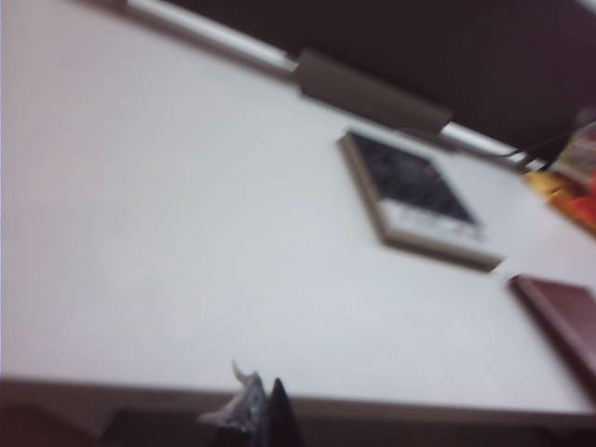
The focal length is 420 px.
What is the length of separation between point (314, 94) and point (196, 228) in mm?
511

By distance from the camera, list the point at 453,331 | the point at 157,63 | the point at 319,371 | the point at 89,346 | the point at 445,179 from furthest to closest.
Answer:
1. the point at 445,179
2. the point at 157,63
3. the point at 453,331
4. the point at 319,371
5. the point at 89,346

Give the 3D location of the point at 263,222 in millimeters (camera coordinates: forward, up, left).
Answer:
(419, 2, 43)

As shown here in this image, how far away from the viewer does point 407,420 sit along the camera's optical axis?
33.5 centimetres

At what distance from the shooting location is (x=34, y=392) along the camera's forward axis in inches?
8.97

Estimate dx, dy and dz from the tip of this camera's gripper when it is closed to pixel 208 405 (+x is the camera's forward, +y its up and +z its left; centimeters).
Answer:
(17.2, -7.6, 5.2)

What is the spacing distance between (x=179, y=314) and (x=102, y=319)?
48 mm

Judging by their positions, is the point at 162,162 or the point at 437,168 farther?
the point at 437,168

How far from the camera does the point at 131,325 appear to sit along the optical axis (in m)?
0.27

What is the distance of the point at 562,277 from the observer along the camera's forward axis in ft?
2.10

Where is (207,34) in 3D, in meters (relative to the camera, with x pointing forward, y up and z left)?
(0.792, 0.354, 0.184)

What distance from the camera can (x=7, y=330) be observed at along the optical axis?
0.778 feet

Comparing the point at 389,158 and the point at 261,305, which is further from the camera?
the point at 389,158

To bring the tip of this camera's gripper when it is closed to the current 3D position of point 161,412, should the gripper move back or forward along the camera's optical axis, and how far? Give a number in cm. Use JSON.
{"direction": "forward", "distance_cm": 16.8}

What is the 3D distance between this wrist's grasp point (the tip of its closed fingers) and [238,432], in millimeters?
17

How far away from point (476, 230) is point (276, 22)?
51.8 cm

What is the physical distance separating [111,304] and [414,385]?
9.28 inches

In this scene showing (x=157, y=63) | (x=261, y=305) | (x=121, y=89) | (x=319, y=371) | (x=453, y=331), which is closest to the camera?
(x=319, y=371)

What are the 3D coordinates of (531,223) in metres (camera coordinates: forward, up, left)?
(0.773, 0.003, -0.410)

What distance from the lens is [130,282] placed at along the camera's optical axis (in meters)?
0.30

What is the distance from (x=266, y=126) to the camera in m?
0.60

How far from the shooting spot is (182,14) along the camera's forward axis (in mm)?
765

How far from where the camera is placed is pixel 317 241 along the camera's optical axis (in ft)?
1.42

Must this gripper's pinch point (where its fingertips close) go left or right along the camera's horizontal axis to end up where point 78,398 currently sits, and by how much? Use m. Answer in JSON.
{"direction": "left", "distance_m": 0.118}

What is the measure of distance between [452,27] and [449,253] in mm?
530

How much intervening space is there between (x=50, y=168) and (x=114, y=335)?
16.9 centimetres

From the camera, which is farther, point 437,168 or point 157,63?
point 437,168
